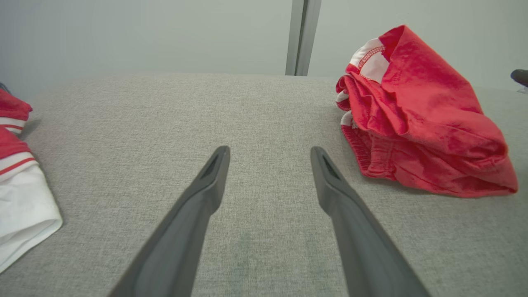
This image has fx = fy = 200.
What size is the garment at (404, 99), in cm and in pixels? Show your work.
Real size ≈ 16.6 cm
Edges: (374, 39), (452, 194)
Apparent size = √((452 - 374)² + (194 - 39)²) = 174 px
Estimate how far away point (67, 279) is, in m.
0.123
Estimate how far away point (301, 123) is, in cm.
24.7
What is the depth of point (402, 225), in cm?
15.7
